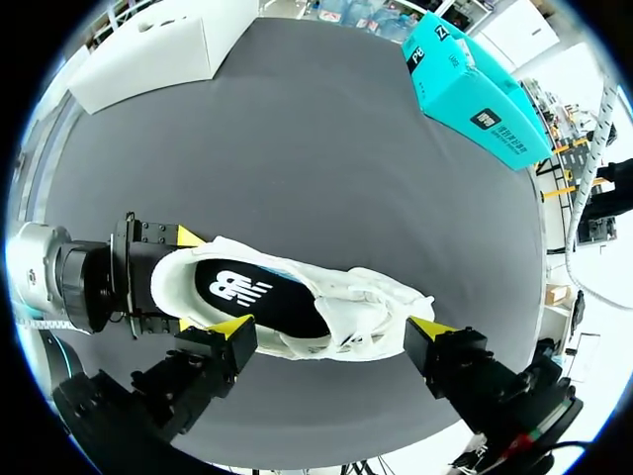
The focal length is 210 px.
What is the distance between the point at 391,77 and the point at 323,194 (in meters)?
0.314

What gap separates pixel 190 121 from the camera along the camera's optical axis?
214mm

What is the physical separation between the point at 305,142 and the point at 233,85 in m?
0.170

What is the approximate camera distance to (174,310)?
11.5cm

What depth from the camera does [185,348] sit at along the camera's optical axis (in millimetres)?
60

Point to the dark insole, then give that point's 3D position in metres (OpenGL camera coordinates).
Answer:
[248, 291], at (-0.080, -0.046, -0.186)

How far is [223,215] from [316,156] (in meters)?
0.139

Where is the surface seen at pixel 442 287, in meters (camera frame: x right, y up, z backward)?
(0.177, -0.070, -0.292)

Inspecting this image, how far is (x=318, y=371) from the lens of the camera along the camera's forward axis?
0.233 metres

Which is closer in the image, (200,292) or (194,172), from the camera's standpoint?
(200,292)

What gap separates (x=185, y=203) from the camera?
0.209 metres

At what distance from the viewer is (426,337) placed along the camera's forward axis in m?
0.078

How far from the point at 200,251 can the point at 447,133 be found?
0.455 metres

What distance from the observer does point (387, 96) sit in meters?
0.301

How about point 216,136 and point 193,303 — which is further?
point 216,136

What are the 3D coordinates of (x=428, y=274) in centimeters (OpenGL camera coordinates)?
(14.6, -4.7, -28.6)

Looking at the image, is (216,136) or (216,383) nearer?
(216,383)

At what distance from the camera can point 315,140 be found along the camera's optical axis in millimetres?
258
